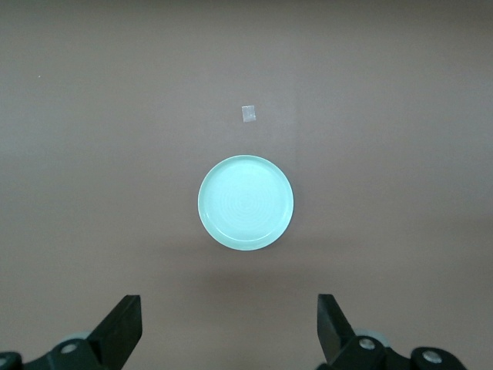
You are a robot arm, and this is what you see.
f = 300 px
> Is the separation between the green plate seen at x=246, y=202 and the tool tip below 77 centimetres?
yes
